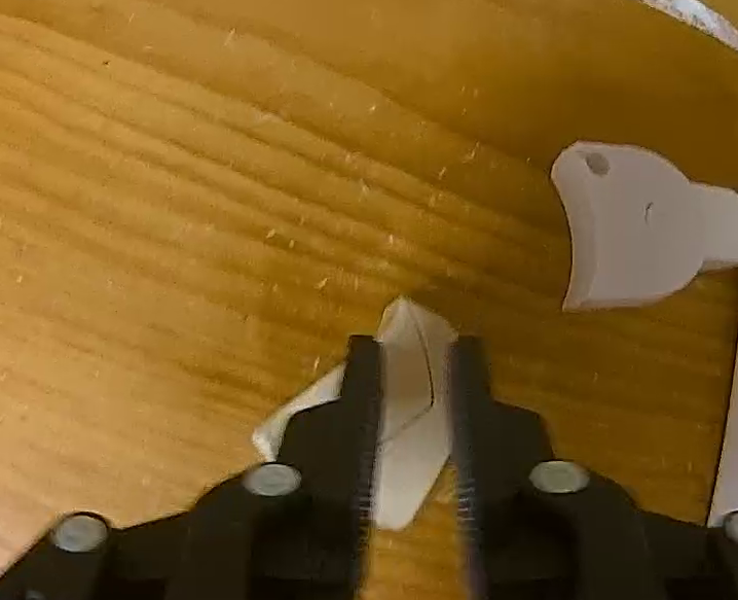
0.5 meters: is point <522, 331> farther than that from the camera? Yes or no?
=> no
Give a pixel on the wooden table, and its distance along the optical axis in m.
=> <20, 146>, 0.183 meters
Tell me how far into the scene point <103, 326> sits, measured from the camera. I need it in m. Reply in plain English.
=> The range from the camera to point <103, 326> is 0.179 meters.
